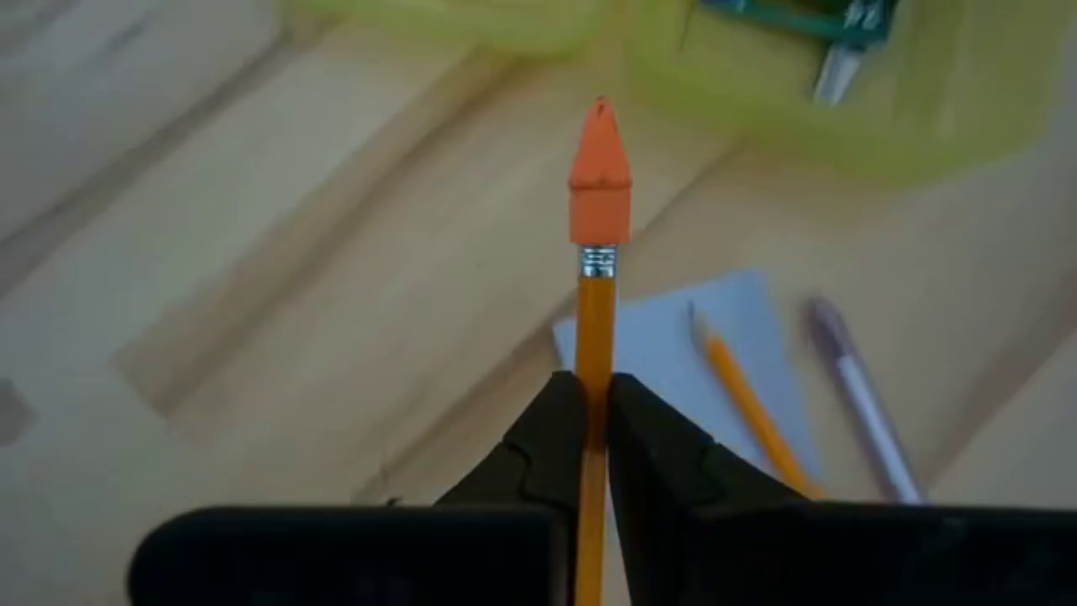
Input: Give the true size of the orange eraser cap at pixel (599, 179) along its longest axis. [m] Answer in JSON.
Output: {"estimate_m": 0.025}
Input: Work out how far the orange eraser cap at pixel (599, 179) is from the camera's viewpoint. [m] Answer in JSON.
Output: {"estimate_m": 0.091}
